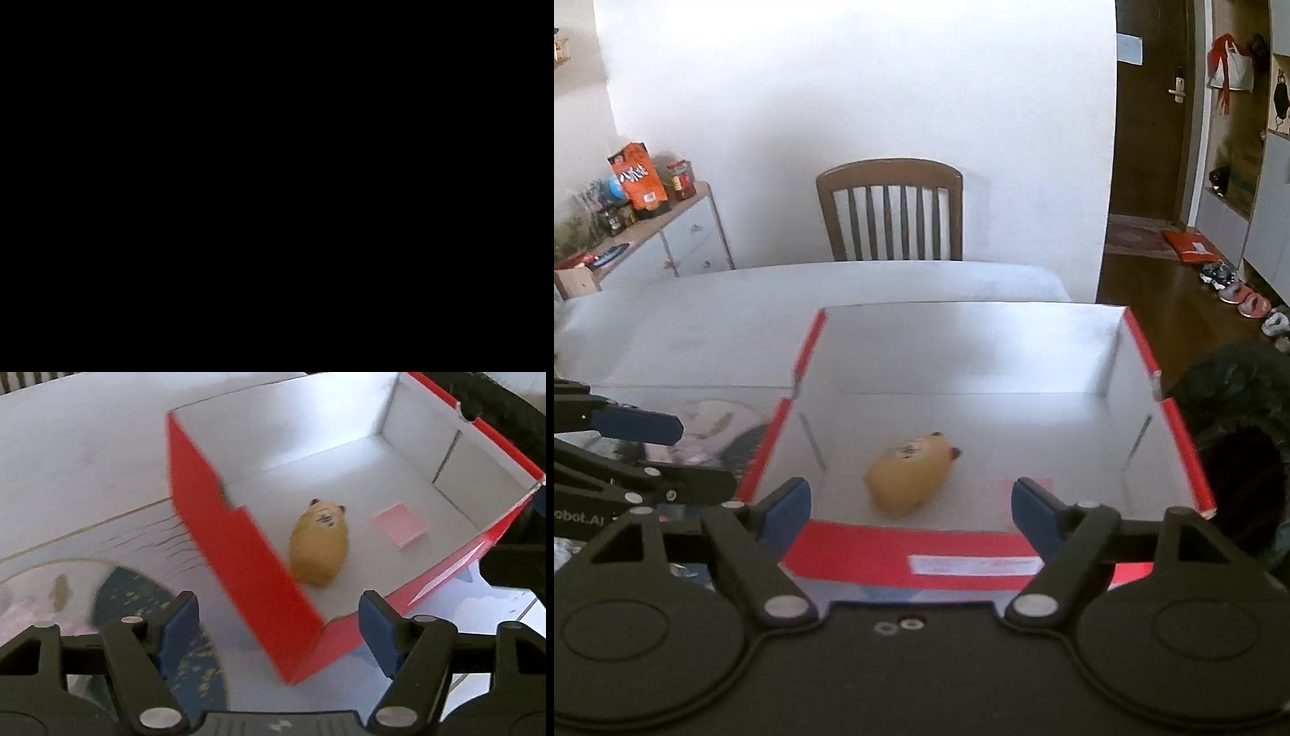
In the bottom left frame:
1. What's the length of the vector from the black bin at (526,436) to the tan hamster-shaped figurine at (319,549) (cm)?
About 44.5 centimeters apart.
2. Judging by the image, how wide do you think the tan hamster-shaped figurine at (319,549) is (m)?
roughly 0.048 meters
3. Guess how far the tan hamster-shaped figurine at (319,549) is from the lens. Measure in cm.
The depth is 31.0 centimeters.
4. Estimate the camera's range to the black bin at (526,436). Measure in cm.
Roughly 53.9 centimeters from the viewpoint.
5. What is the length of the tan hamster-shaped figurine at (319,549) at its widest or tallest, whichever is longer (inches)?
close to 2.8 inches
